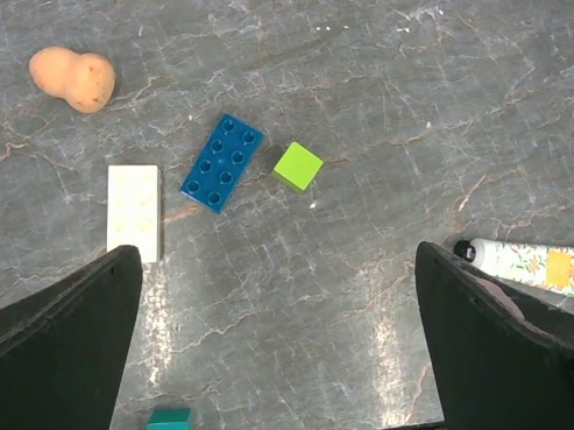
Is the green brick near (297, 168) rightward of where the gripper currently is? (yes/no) yes
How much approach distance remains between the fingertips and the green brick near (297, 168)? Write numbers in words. fifteen centimetres
